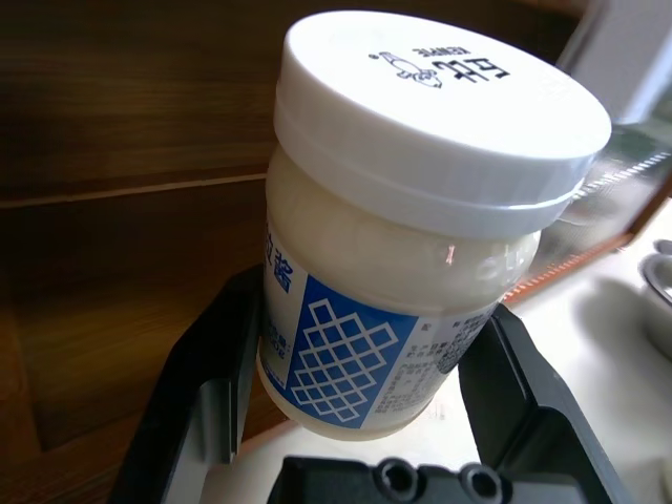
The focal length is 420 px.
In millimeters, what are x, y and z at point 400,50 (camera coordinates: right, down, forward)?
(11, -34, 69)

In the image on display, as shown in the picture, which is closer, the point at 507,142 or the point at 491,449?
the point at 507,142

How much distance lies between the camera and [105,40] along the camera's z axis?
95 mm

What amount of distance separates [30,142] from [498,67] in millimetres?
104

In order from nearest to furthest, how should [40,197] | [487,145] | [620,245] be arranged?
[487,145] → [40,197] → [620,245]

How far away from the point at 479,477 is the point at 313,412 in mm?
41

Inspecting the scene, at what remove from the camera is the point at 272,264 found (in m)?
0.077

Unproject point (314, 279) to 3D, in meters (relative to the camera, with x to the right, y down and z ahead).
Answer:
(-0.004, 0.004, 0.068)

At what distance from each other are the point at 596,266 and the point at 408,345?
1.010 feet

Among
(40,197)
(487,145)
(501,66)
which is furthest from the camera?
(40,197)

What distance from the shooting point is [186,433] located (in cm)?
6.1

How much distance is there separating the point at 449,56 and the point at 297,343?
5.9cm

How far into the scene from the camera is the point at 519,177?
2.08 inches

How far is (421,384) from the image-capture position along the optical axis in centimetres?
8.3

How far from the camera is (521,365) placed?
7.5 cm

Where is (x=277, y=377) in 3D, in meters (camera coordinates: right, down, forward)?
(-0.013, 0.028, 0.092)

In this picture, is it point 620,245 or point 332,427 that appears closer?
point 332,427

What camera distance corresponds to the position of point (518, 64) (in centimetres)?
7.7

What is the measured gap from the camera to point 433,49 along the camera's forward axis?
0.073m

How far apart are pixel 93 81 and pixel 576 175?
0.343ft

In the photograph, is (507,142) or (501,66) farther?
(501,66)

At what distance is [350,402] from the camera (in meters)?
0.086

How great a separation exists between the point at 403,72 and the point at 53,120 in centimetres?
8.5
